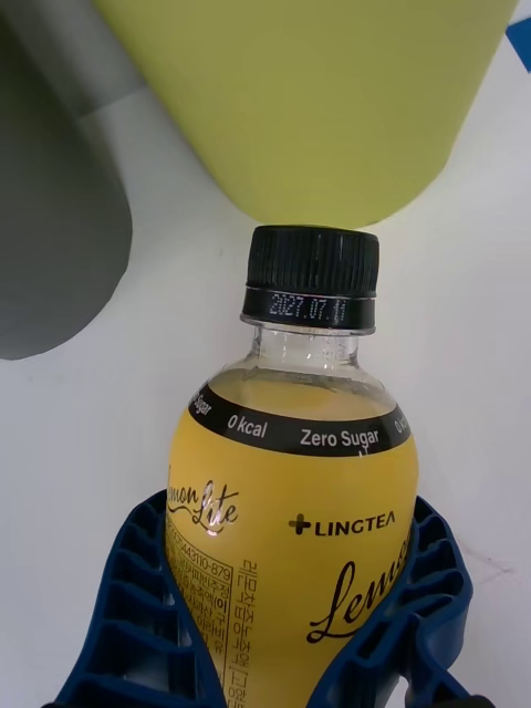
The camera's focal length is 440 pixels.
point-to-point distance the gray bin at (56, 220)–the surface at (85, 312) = 6.8cm.
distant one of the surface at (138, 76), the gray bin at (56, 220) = The surface at (138, 76).
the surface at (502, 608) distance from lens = 19.5cm.
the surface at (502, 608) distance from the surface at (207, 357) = 19.0cm.
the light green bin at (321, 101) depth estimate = 15.0cm.
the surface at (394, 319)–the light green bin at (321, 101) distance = 12.2cm.
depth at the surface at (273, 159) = 18.8cm.
